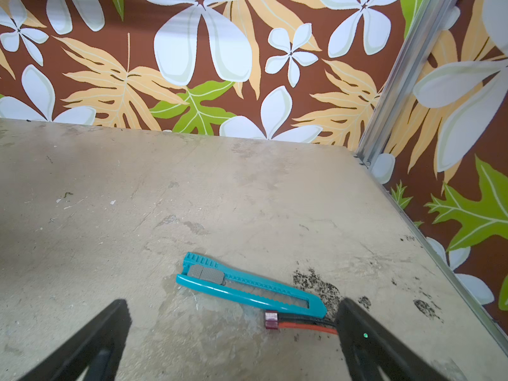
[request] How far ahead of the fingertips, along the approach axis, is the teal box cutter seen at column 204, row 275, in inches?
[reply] 3.4 inches
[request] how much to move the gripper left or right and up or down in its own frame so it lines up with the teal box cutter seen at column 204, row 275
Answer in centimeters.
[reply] 2.8 centimeters to the left / 7.3 centimeters down
